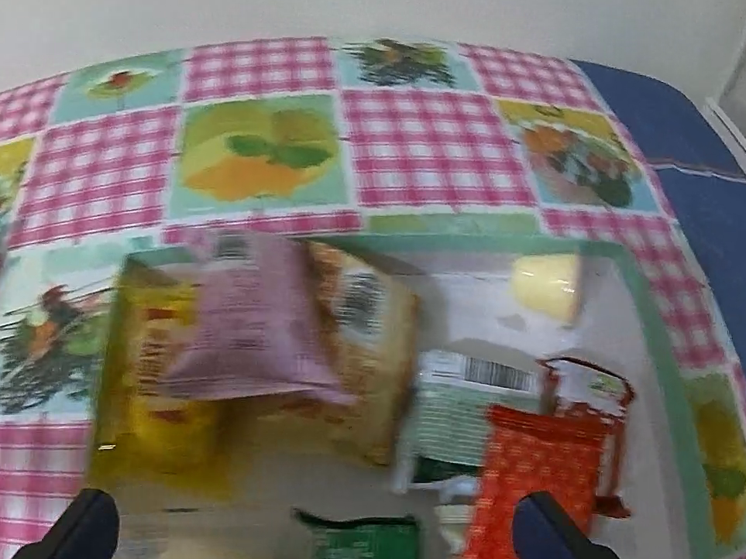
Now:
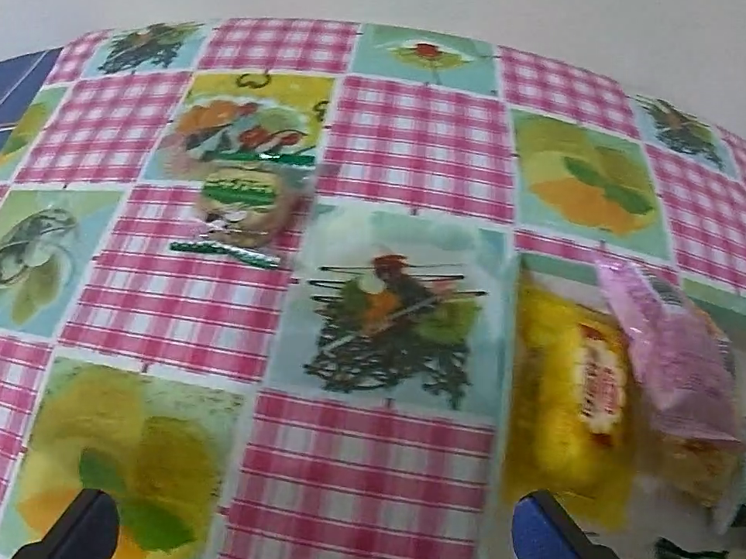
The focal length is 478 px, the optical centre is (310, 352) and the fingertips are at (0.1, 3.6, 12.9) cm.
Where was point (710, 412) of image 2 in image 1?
[253, 365]
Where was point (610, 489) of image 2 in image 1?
[221, 463]
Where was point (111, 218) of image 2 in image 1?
out of view
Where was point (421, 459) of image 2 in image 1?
[66, 459]
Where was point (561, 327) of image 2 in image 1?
[139, 316]
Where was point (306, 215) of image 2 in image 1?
[0, 271]
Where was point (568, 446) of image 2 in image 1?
[137, 429]
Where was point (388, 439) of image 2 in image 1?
[43, 446]
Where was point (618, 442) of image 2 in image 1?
[196, 415]
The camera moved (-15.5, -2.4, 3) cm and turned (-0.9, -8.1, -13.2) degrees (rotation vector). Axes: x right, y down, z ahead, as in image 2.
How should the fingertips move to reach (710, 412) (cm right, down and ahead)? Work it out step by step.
Match in image 1: (253, 365)
Lens distortion: too large to triangulate
Estimated depth ≈ 13.7 cm
Right of the camera ≈ 15.7 cm
Down from the camera ≈ 2.3 cm
From the fingertips = (right, down, depth) - fingertips = (15.7, 2.3, 13.7) - (0.1, 3.6, 12.9) = (15.6, -1.3, 0.8) cm
Between the fingers? no
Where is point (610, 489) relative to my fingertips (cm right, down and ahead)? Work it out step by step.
Match in image 1: (221, 463)
Lens distortion: too large to triangulate
Estimated depth ≈ 16.8 cm
Right of the camera ≈ 12.7 cm
Down from the camera ≈ 5.8 cm
From the fingertips = (right, down, depth) - fingertips = (12.7, 5.8, 16.8) - (0.1, 3.6, 12.9) = (12.6, 2.2, 3.9) cm
Between the fingers? no
